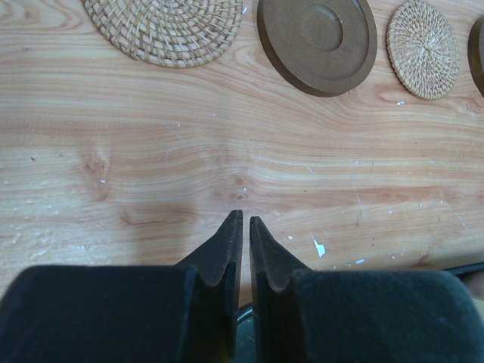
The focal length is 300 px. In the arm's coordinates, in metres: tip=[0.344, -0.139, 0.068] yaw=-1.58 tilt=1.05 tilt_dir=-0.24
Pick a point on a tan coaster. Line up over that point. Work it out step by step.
Tan coaster: pixel (170, 33)
Spot straight below the gripper: (215, 221)
Offset right in the image ≈ -0.038 m
Offset up in the image ≈ 0.122 m
Image right, in the arm's axes = (cos(yaw), sin(yaw)) = (cos(-1.58), sin(-1.58)) = (-0.009, -1.000)
Image up, in the arm's axes = (-sin(yaw), cos(yaw)) = (1.000, -0.009)
Move = offset right * image right + offset up * image up = -0.038 * (-0.009, -1.000) + 0.122 * (1.000, -0.009) = (0.122, 0.037) m
New position = tip + move = (0.344, -0.139) + (0.122, 0.037) = (0.466, -0.102) m
Length of the move = sqrt(0.122^2 + 0.037^2) = 0.127 m
Lined up already (within 0.02 m)? 0.127 >= 0.02, so no
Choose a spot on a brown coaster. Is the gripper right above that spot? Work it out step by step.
Brown coaster: pixel (318, 41)
Spot straight below the gripper: (215, 221)
Offset right in the image ≈ 0.078 m
Offset up in the image ≈ 0.146 m
Image right, in the arm's axes = (cos(yaw), sin(yaw)) = (cos(-1.58), sin(-1.58)) = (-0.009, -1.000)
Image up, in the arm's axes = (-sin(yaw), cos(yaw)) = (1.000, -0.009)
Move = offset right * image right + offset up * image up = 0.078 * (-0.009, -1.000) + 0.146 * (1.000, -0.009) = (0.145, -0.079) m
New position = tip + move = (0.344, -0.139) + (0.145, -0.079) = (0.489, -0.218) m
Length of the move = sqrt(0.145^2 + (-0.079)^2) = 0.165 m
Lined up (within 0.02 m)? 0.165 >= 0.02, so no
